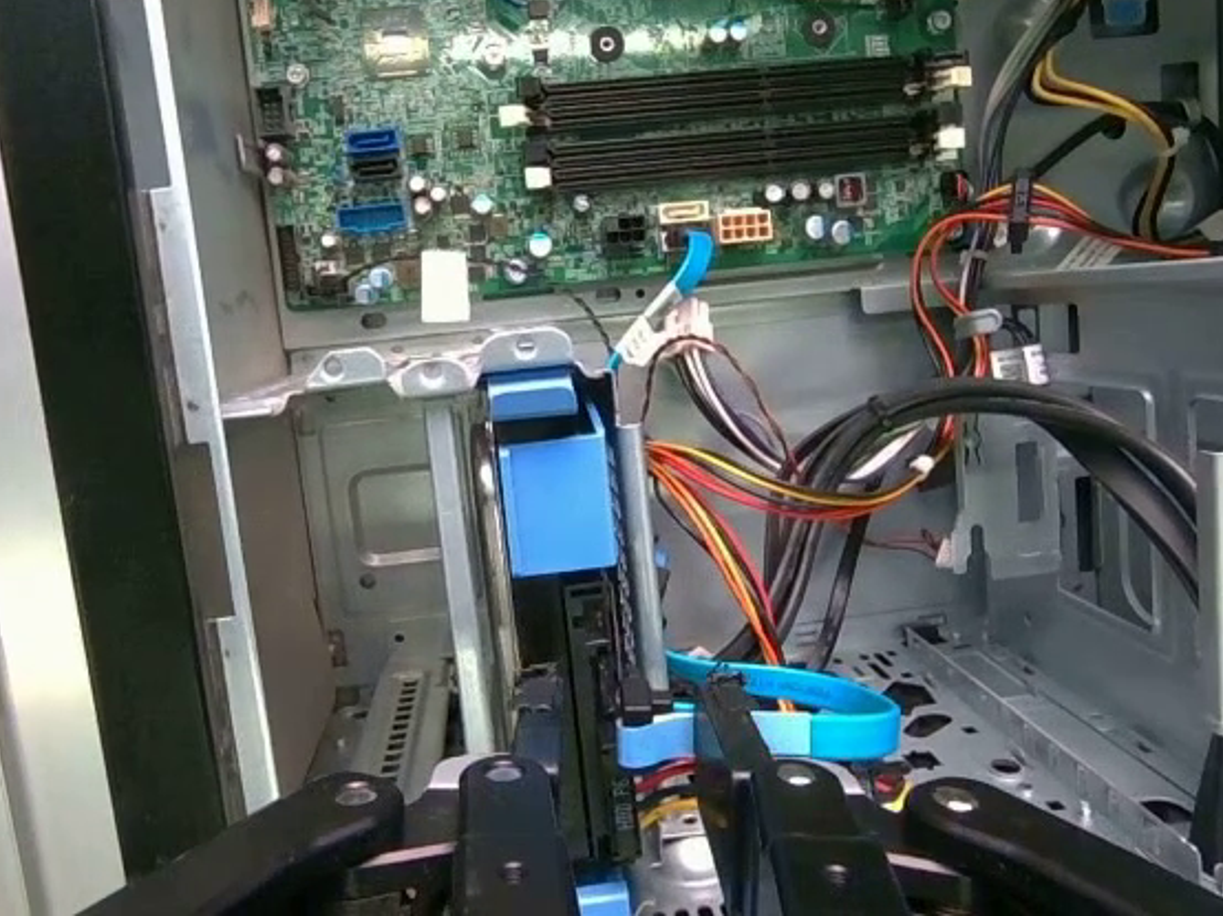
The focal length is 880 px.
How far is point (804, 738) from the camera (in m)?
0.166
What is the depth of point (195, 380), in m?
0.157
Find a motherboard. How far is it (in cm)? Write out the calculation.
Position in the image: (537, 67)
Opposite edges: (251, 84), (954, 39)
Size in the image = sqrt((954 - 251)^2 + (84 - 39)^2) = 704 px
Actual size ≈ 25.4 cm
Distance from the camera = focal length * actual size / size in the image = 880 * 25.4 / 704 = 31.8 cm
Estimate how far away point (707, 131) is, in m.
0.311
